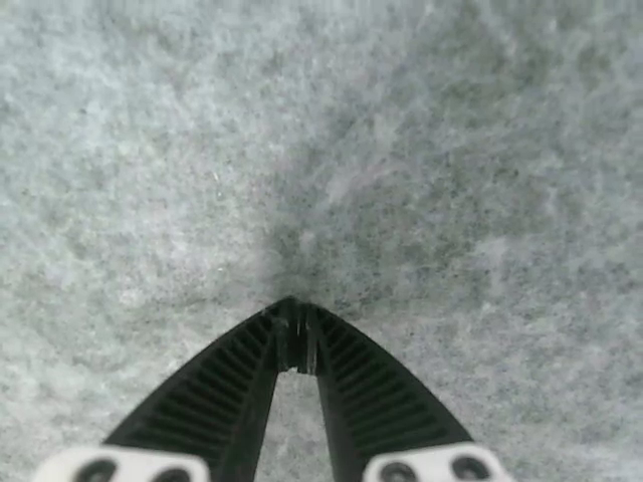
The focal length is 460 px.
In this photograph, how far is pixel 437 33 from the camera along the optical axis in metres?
0.098

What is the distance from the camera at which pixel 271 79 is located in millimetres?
103

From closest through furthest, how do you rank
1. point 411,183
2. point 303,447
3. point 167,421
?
point 167,421, point 411,183, point 303,447

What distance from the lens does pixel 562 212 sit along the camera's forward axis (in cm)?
11.0

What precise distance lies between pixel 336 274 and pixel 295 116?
0.133 feet

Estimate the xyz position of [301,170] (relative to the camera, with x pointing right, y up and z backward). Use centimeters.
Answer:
(-0.3, 1.6, -11.0)

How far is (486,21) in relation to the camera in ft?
0.318

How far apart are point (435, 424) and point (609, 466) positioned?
8.9 cm

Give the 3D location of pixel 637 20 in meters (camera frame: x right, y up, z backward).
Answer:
(0.068, 0.045, -0.095)

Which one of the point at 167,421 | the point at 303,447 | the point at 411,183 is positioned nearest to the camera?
the point at 167,421

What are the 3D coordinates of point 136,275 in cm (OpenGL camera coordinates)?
(-4.7, -1.1, -12.1)

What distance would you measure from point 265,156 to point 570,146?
0.230 ft

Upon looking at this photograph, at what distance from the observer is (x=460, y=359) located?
0.406 ft

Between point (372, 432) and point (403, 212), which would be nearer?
point (372, 432)

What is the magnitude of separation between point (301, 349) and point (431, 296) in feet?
0.118

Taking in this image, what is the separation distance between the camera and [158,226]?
0.116m

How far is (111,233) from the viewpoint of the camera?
0.384 ft

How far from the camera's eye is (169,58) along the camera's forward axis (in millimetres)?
102

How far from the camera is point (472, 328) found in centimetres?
12.1

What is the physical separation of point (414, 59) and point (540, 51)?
2.7 centimetres

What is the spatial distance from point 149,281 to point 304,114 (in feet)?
0.196

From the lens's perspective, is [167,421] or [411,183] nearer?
[167,421]

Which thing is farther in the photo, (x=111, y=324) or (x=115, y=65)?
(x=111, y=324)
